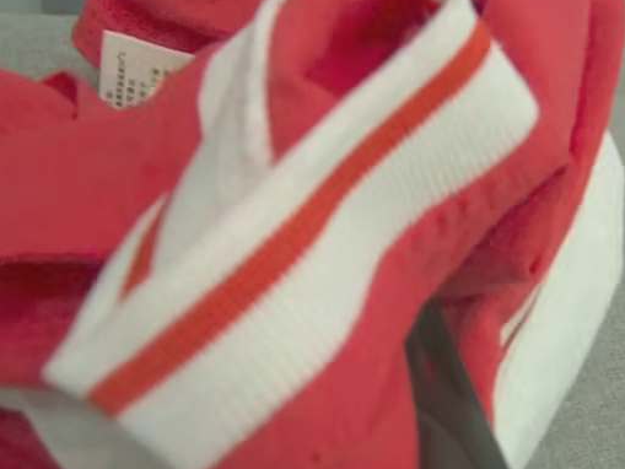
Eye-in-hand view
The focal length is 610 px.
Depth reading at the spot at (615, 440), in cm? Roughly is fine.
21 cm.

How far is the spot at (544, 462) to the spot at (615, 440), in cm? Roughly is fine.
4 cm.

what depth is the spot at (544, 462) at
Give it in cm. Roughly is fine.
19 cm.

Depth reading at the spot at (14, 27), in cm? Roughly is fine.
25 cm.

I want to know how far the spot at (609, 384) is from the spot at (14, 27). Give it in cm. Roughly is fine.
28 cm.

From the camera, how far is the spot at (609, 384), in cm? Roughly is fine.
22 cm.

